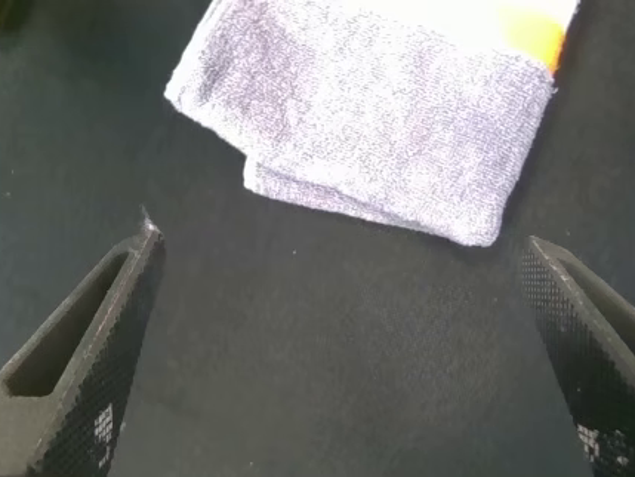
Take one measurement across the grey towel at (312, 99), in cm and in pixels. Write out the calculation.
Actual span: about 16.7 cm
Edge pixels: (181, 59), (521, 164)
Span in the image = sqrt((521 - 181)^2 + (164 - 59)^2) = 356 px
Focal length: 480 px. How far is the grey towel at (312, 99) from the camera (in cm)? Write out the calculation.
Depth = focal length * actual span / span in the image = 480 * 16.7 / 356 = 22.5 cm
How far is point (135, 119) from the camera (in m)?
0.290
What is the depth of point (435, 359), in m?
0.279
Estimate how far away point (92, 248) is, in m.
0.298
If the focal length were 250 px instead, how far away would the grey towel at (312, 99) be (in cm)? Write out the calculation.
Depth = focal length * actual span / span in the image = 250 * 16.7 / 356 = 11.7 cm
